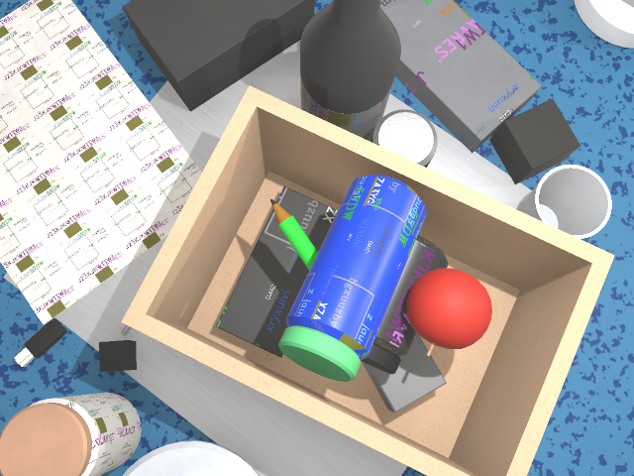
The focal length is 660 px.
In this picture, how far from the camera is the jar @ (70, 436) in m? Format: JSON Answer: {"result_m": 0.470}
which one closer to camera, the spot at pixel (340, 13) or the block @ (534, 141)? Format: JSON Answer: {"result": "spot at pixel (340, 13)"}
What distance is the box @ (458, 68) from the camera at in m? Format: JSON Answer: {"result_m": 0.651}
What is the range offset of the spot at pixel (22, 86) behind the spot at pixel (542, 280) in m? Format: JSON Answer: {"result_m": 0.102}
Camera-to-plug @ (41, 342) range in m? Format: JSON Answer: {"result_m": 0.621}
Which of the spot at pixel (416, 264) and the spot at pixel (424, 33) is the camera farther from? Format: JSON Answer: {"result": "spot at pixel (424, 33)"}
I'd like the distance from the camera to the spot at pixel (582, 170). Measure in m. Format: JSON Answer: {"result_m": 0.576}
